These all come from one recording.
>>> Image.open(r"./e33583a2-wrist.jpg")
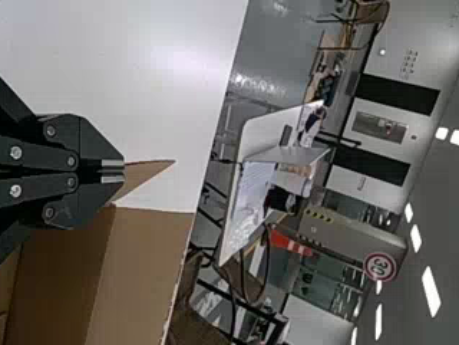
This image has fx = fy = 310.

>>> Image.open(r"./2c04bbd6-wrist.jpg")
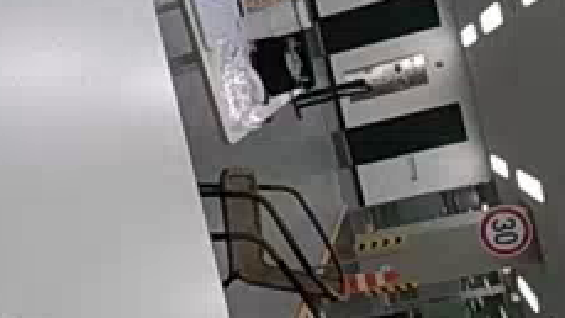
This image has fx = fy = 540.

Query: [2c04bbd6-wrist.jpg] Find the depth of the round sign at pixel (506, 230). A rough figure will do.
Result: 15 feet
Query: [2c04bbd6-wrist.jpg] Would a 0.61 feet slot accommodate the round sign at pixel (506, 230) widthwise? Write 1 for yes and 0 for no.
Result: 0
